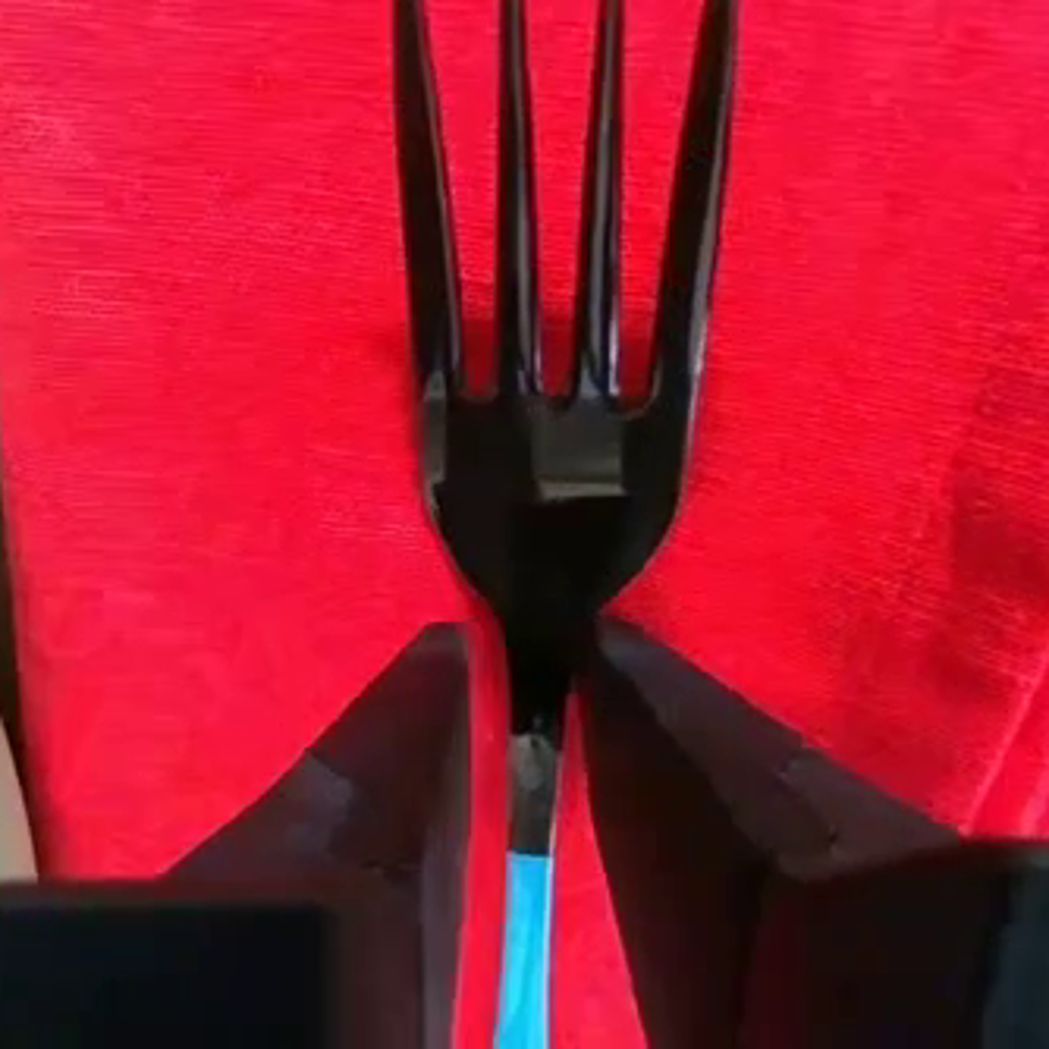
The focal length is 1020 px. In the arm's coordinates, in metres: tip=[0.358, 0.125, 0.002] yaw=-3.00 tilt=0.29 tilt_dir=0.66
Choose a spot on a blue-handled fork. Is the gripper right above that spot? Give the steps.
Blue-handled fork: pixel (551, 522)
Going straight down, the gripper lands at: (528, 665)
Offset right in the picture ≈ 0.002 m
Offset up in the picture ≈ 0.021 m
Picture right, in the arm's axes = (cos(yaw), sin(yaw)) = (cos(-3.00), sin(-3.00)) = (-0.990, -0.141)
Picture up, in the arm's axes = (-sin(yaw), cos(yaw)) = (0.141, -0.990)
Move = offset right · picture right + offset up · picture up = 0.002 · (-0.990, -0.141) + 0.021 · (0.141, -0.990) = (0.001, -0.021) m
Goal = tip + move = (0.358, 0.125) + (0.001, -0.021) = (0.359, 0.104) m
Distance to move = √(0.001² + (-0.021)²) = 0.021 m
Lined up (within 0.02 m)? 0.021 ≥ 0.02, so no
